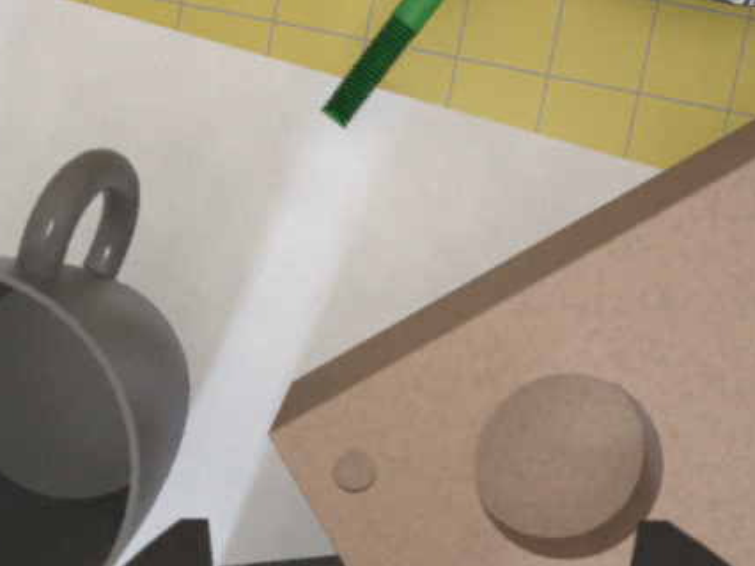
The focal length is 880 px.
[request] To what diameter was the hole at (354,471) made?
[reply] About 10 mm
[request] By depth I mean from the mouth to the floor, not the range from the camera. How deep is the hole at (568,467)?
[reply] About 15 mm
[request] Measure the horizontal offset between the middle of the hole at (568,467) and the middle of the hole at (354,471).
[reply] About 50 mm
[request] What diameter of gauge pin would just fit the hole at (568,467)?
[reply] About 44 mm
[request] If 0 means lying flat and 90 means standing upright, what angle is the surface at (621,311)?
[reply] About 0 degrees
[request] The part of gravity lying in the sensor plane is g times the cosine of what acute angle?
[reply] About 86 degrees
